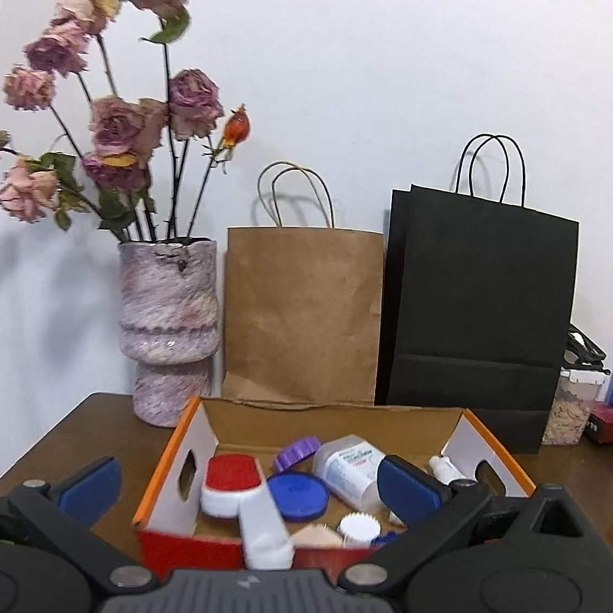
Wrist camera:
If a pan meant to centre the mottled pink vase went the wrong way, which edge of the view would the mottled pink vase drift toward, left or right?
left

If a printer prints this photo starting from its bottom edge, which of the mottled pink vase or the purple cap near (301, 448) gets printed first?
the purple cap

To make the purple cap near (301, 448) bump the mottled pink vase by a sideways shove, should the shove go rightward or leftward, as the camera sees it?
leftward

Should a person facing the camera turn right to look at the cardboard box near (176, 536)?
yes

